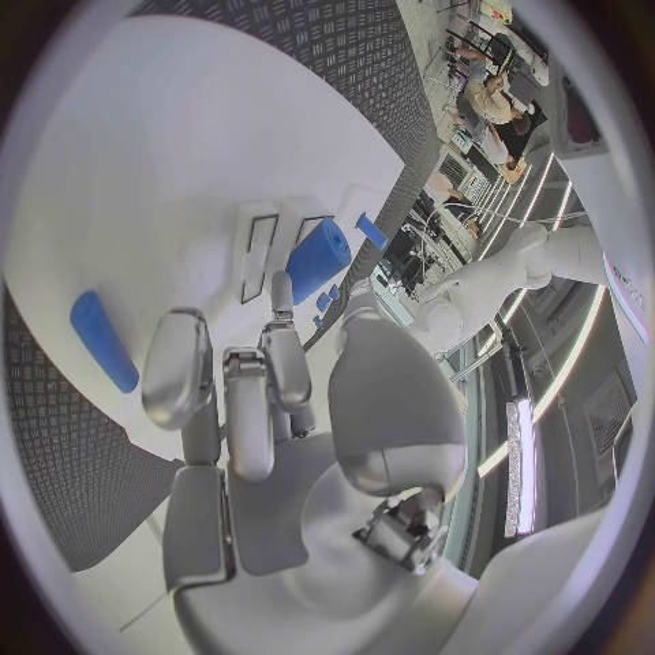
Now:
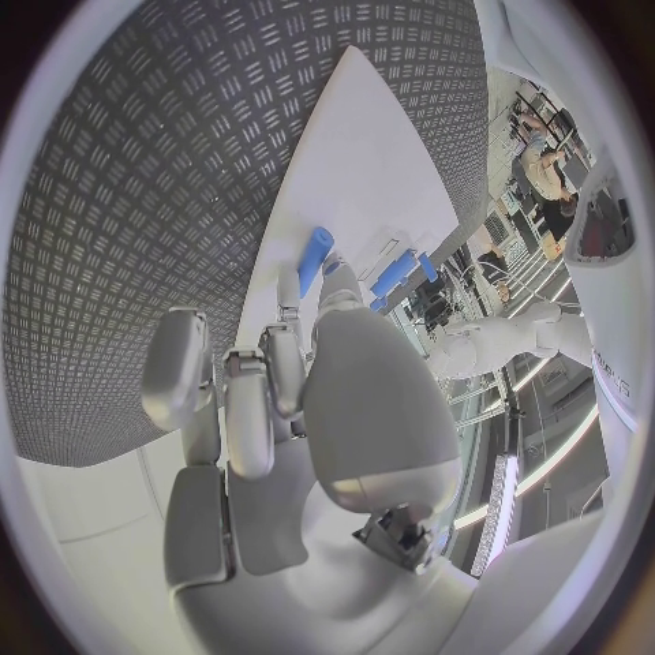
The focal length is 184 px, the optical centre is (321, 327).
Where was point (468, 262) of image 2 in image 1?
[430, 210]
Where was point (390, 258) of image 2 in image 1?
[284, 245]
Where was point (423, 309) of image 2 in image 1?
[398, 273]
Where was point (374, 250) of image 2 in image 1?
[240, 248]
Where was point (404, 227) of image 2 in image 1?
[294, 187]
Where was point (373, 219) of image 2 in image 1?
[198, 205]
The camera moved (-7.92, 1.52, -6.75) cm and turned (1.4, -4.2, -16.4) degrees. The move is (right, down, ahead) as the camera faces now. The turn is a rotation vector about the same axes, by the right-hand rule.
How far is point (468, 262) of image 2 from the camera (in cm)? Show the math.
In image 1: (430, 210)
Lens distortion: too large to triangulate
Depth by eye ~ 62.4 cm
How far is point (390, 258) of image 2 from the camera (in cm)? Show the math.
In image 1: (284, 245)
Lens distortion: too large to triangulate
Depth by eye ~ 18.7 cm
